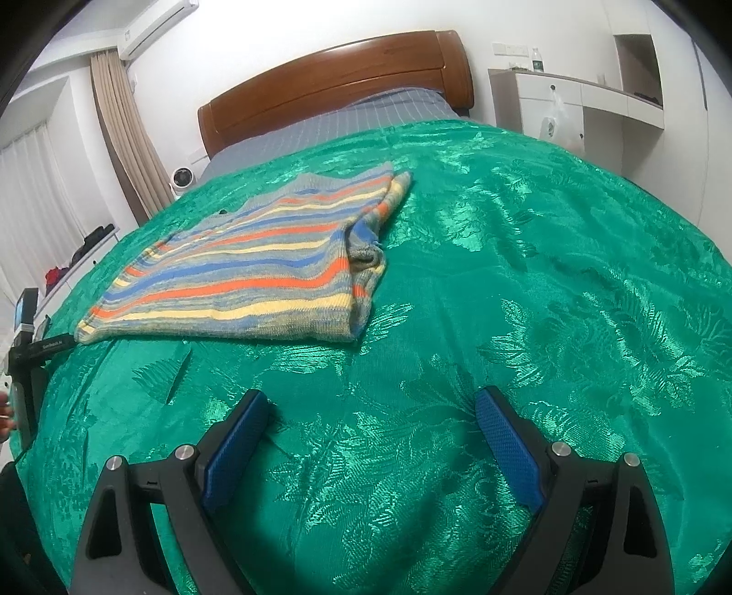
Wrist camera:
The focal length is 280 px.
- The spot at pixel x=356, y=294 and the folded sweater located at x=256, y=270: which is further from the camera?
= folded sweater located at x=256, y=270
- What depth does the camera see the bedspread located at x=503, y=275 at (meters)? Number only.
= 0.141
- Does the spot at pixel x=396, y=457 appear closer to the camera than the spot at pixel x=182, y=176 in this picture? Reply YES or NO.
= YES
- From the viewpoint of this shot, is the spot at pixel x=484, y=340 under 0.05 metres away? Reply YES or NO.
= NO
- What's the distance from my viewpoint to the spot at pixel x=586, y=228 (meters)? Number only.
= 0.145
